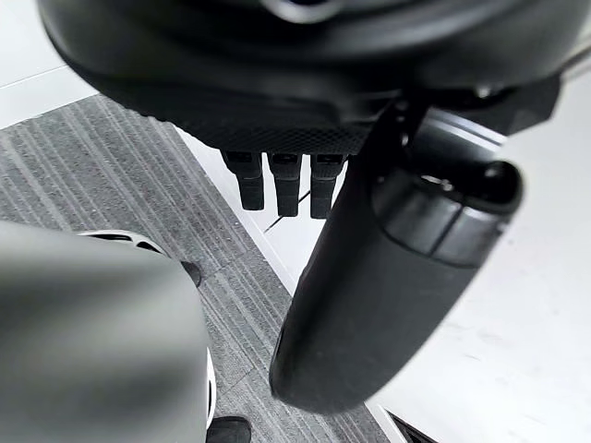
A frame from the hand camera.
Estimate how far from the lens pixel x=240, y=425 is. roughly 54.5 cm
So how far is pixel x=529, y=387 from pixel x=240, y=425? roughly 52.4 cm
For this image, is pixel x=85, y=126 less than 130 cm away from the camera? yes
